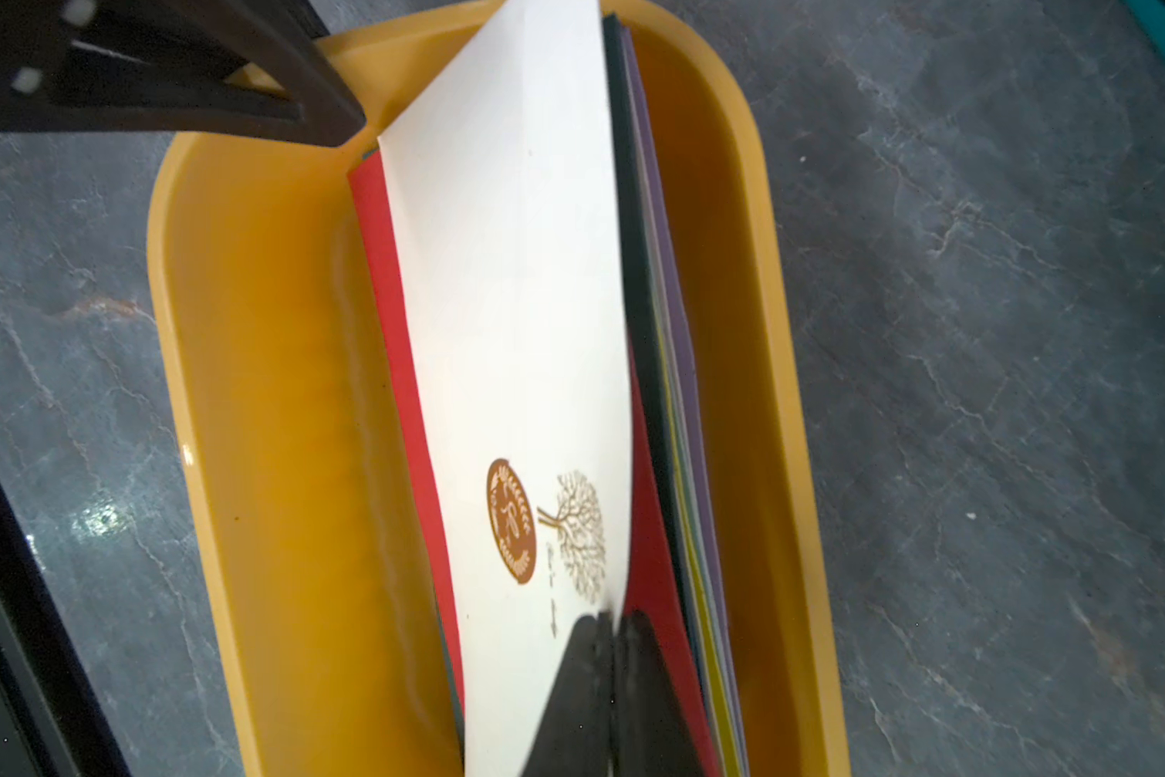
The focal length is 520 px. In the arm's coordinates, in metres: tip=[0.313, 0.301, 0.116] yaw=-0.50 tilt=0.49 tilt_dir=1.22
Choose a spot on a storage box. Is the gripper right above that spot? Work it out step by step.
Storage box: at (245, 365)
Where the gripper would land: (637, 487)
Offset right in the image ≈ -0.122 m
Offset up in the image ≈ 0.045 m
Image right, in the arm's axes = (cos(yaw), sin(yaw)) = (cos(-0.50), sin(-0.50)) = (0.878, -0.479)
Image up, in the arm's axes = (-sin(yaw), cos(yaw)) = (0.479, 0.878)
Move = offset right * image right + offset up * image up = -0.122 * (0.878, -0.479) + 0.045 * (0.479, 0.878) = (-0.086, 0.098) m
New position = tip + move = (0.313, 0.301) + (-0.086, 0.098) = (0.227, 0.399) m
Length of the move = sqrt((-0.086)^2 + 0.098^2) = 0.130 m
Lined up (within 0.02 m)? 0.130 >= 0.02, so no
